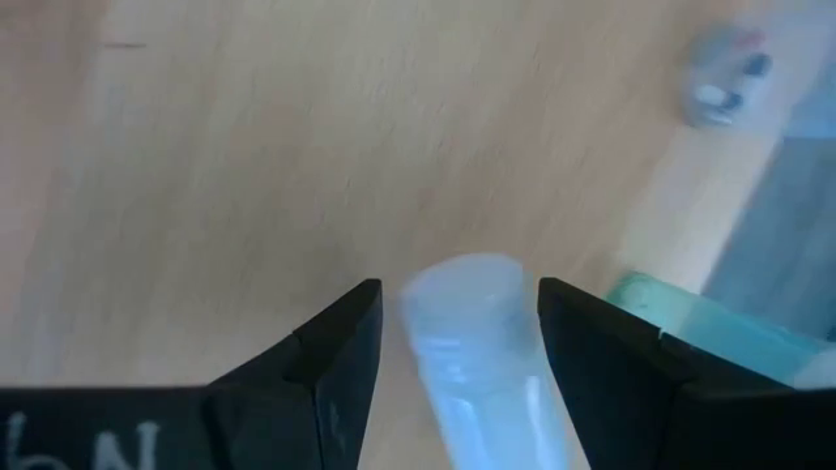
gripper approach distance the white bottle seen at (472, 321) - 11 mm.
